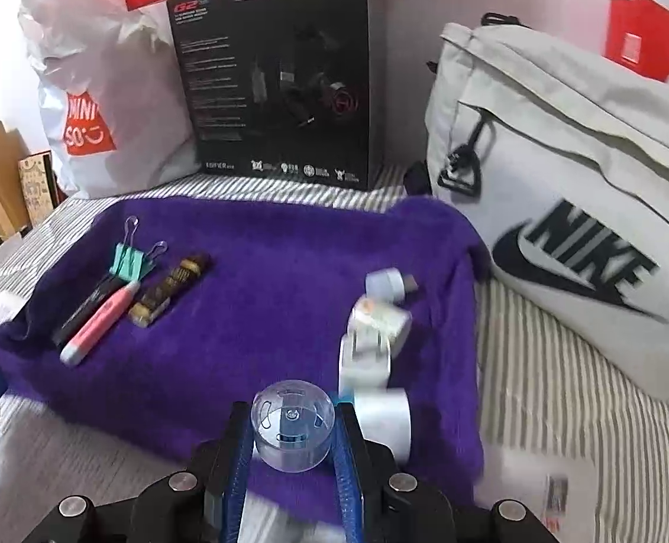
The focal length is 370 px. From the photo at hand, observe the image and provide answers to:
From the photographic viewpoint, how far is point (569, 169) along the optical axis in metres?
0.20

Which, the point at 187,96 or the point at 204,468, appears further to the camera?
the point at 187,96

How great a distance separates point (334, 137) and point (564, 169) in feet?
0.73

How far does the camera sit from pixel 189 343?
22.8 cm

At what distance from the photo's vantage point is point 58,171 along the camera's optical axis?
401mm

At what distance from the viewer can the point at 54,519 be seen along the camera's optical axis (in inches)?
1.72

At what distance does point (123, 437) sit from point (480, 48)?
342 millimetres

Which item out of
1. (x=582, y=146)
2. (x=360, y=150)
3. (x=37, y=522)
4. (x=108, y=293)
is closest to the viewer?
(x=37, y=522)

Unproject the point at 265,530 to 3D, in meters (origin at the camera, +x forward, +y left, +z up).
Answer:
(0.145, 0.032, -0.128)

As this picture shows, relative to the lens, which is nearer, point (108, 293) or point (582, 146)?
point (582, 146)

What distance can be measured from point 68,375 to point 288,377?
15.8cm

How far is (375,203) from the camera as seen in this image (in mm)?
366

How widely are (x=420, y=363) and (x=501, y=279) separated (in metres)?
0.11

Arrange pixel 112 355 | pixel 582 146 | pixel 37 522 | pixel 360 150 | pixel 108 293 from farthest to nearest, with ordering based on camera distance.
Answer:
1. pixel 360 150
2. pixel 108 293
3. pixel 112 355
4. pixel 582 146
5. pixel 37 522

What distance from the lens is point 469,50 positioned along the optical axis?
0.21 meters

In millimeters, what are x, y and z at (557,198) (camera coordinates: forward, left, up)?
(206, -148, 53)

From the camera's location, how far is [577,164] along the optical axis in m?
0.20

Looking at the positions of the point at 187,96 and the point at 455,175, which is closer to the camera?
the point at 455,175

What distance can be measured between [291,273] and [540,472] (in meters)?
0.22

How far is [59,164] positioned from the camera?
39.1cm

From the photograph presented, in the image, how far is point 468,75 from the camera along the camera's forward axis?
0.23 meters

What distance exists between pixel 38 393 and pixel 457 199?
0.34m

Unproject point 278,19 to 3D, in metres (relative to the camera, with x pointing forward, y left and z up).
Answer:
(0.278, 0.043, 0.238)
